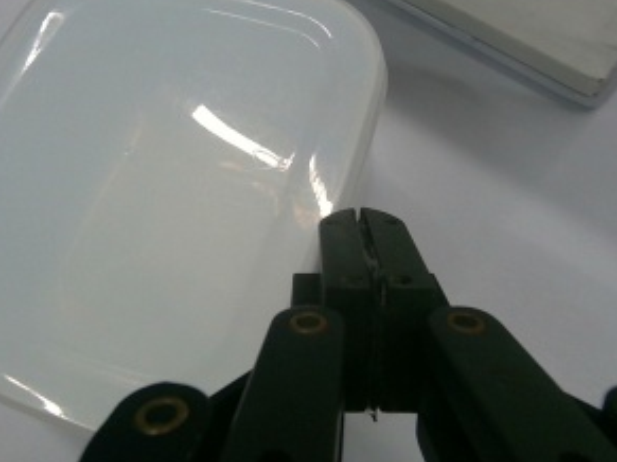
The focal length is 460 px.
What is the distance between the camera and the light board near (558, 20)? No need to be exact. The estimated depth of the light board near (558, 20) from the camera is 17cm.
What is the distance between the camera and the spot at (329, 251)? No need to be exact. The estimated depth of the spot at (329, 251) from the camera is 9cm.
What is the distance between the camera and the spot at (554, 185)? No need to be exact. The estimated depth of the spot at (554, 185) from the camera is 17cm.
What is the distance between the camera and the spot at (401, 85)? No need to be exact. The estimated depth of the spot at (401, 85) from the camera is 19cm.
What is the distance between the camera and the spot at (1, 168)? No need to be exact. The estimated depth of the spot at (1, 168) from the camera is 17cm.
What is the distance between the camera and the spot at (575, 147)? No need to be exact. The estimated depth of the spot at (575, 147) from the camera is 17cm.
